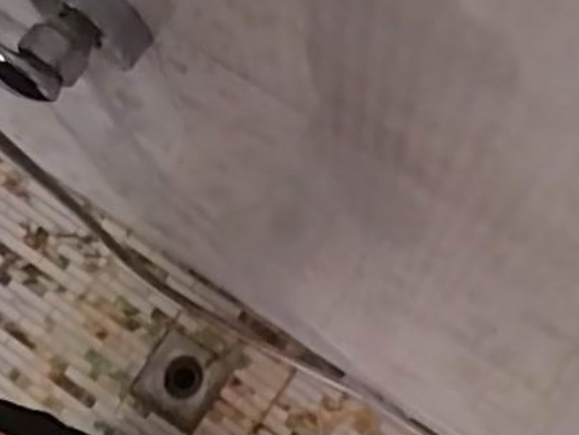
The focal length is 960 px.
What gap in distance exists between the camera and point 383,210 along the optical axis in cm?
116.9

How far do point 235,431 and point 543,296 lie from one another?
42.7cm

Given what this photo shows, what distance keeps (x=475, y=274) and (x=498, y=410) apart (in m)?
0.172

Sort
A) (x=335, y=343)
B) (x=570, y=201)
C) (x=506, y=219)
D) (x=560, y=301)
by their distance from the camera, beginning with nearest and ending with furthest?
1. (x=570, y=201)
2. (x=506, y=219)
3. (x=560, y=301)
4. (x=335, y=343)

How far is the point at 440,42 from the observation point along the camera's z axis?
27.5 cm

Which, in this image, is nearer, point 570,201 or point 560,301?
point 570,201

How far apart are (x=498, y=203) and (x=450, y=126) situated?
0.182ft

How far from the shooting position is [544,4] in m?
0.227

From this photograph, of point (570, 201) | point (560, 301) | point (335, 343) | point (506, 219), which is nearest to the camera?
point (570, 201)

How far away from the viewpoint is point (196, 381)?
1.268 metres

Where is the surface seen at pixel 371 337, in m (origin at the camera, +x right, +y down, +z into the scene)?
(0.104, 0.151, 1.218)

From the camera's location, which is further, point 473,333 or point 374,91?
point 473,333

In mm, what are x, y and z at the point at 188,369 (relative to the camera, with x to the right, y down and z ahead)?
(-133, 199, 1273)

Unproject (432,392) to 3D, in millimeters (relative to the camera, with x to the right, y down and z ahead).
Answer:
(179, 218, 1203)

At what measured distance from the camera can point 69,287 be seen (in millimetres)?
1302

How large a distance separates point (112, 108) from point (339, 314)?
39.4cm

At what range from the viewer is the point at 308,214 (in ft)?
3.969

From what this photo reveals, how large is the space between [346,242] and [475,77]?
92.5 cm

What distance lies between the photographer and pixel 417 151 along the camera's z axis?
0.367 metres

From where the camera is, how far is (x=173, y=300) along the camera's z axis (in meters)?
1.281

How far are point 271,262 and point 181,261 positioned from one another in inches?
5.03

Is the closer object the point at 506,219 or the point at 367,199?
the point at 506,219

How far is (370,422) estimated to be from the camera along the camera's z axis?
4.018ft
